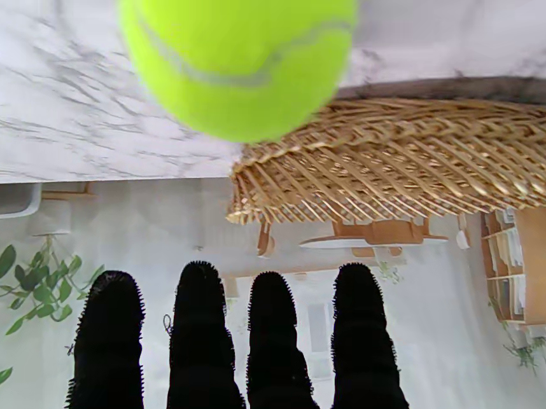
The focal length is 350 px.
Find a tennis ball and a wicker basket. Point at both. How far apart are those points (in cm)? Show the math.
Tennis ball: at (241, 59), depth ≈ 8.0 cm
Wicker basket: at (394, 158), depth ≈ 21.7 cm
Gap across the image ≈ 7.9 cm
Depth gap = 21.7 − 8.0 = 13.7 cm
Total distance = √(gap across the image² + depth gap²) = √(7.9² + 13.7²) = 15.8 cm
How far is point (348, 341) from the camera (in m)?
0.105
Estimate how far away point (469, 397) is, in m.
0.820
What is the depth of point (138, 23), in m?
0.077
